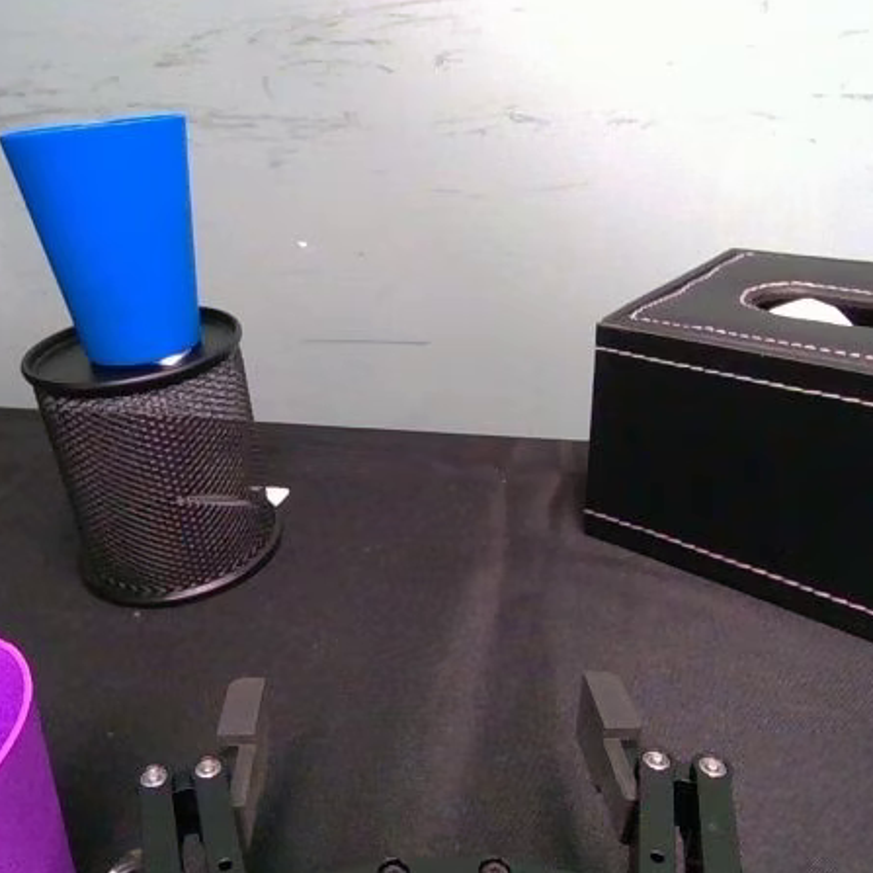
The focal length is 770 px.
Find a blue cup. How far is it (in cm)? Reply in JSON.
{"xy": [106, 186], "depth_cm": 24.6}
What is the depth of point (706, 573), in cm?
29.6
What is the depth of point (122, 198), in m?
0.250
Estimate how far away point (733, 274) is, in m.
0.336
